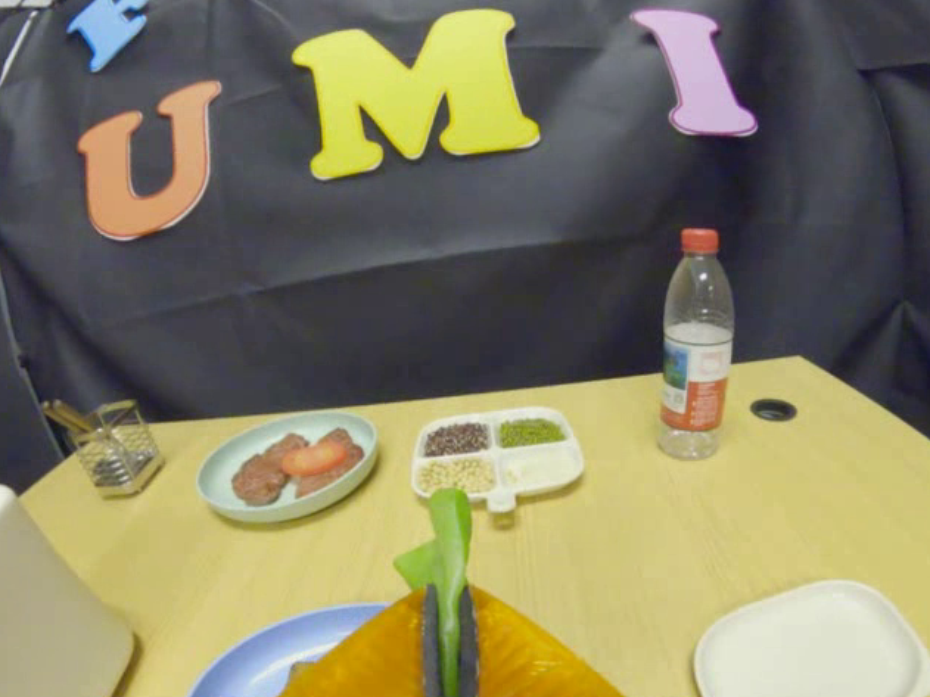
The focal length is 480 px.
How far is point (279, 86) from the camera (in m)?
0.561
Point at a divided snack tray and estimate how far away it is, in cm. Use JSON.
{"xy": [523, 470], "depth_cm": 42.0}
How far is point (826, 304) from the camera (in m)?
0.657
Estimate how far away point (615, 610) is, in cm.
26.1
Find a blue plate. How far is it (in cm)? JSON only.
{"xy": [249, 674], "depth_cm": 21.0}
